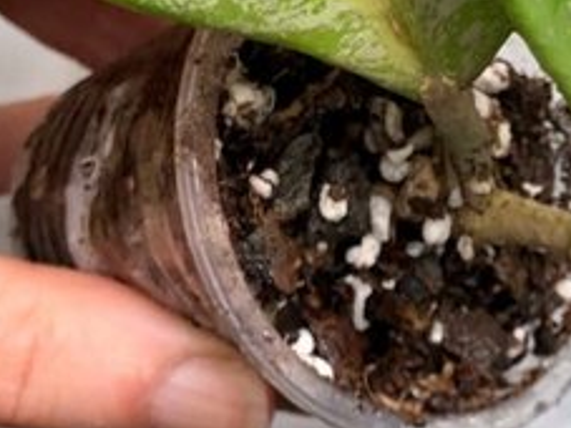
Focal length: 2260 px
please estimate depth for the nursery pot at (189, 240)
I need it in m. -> 0.271 meters
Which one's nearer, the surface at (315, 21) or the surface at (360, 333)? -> The surface at (315, 21)
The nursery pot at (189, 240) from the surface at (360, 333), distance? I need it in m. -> 0.024 meters
